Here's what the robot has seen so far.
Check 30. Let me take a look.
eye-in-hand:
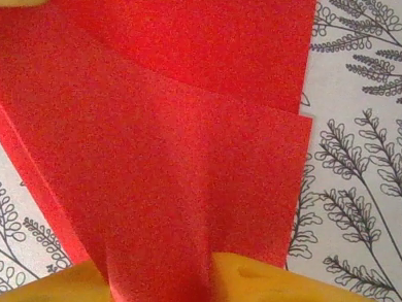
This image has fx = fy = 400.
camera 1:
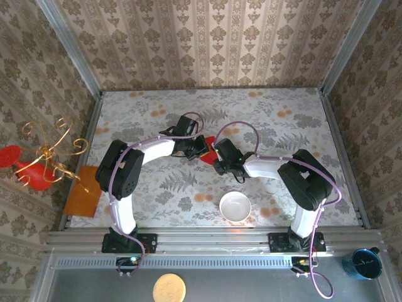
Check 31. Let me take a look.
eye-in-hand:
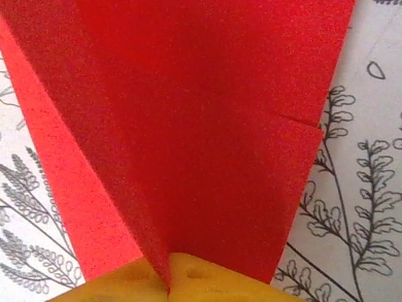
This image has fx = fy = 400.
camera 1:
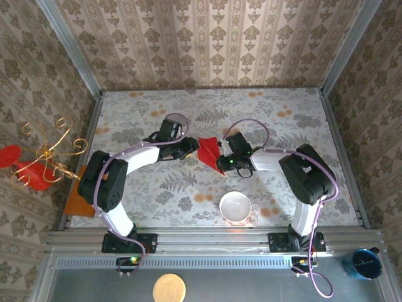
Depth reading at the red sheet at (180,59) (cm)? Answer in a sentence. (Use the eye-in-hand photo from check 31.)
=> In camera coordinates, the red sheet at (180,59) has a depth of 9.5 centimeters.
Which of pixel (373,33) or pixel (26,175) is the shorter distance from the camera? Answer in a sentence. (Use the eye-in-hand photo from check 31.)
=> Of pixel (373,33) and pixel (26,175), the camera is closer to pixel (373,33).
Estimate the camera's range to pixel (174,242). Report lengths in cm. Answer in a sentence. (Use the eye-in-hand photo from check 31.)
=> The estimated depth of pixel (174,242) from the camera is 9.5 centimeters.
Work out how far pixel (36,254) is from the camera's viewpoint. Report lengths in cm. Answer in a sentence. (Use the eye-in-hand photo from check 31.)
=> The camera is separated from pixel (36,254) by 11.1 centimeters.
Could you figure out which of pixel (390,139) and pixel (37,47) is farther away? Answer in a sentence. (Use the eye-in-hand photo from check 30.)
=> Depth comparison of pixel (390,139) and pixel (37,47): the farther is pixel (390,139).
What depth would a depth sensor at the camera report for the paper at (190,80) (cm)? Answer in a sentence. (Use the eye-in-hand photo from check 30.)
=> The estimated depth of the paper at (190,80) from the camera is 10.3 centimeters.
